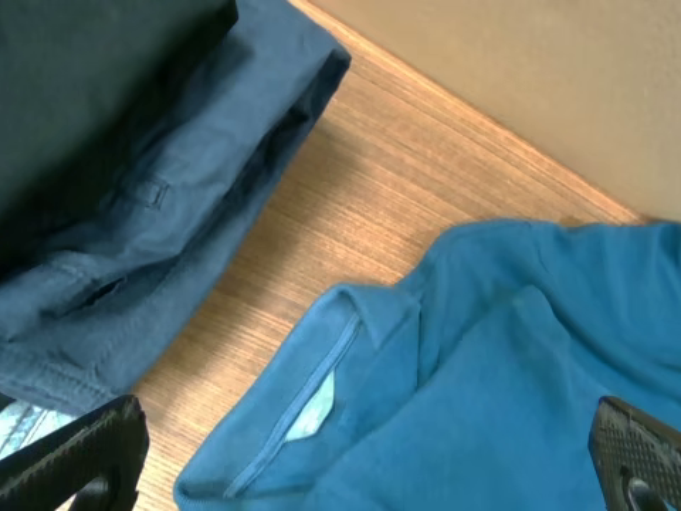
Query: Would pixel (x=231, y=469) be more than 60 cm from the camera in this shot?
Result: no
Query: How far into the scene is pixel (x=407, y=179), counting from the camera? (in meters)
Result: 0.361 m
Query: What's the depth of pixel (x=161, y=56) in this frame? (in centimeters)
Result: 19.6 cm
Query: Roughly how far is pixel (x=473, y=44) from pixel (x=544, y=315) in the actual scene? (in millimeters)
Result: 215 mm
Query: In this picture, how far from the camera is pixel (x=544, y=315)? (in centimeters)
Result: 34.7 cm
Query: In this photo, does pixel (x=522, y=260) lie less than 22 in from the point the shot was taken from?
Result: yes
